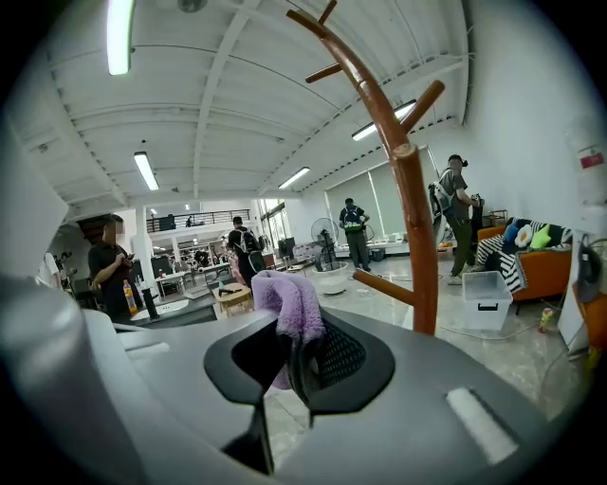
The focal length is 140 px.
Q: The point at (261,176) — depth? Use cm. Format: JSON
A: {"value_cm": 360.5}
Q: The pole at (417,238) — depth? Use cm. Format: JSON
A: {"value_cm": 14.0}
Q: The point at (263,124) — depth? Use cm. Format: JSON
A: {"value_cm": 184.0}
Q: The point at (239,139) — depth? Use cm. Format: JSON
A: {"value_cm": 202.7}
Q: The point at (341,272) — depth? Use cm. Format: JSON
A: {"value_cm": 223.0}
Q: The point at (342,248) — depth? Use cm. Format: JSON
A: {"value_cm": 468.2}
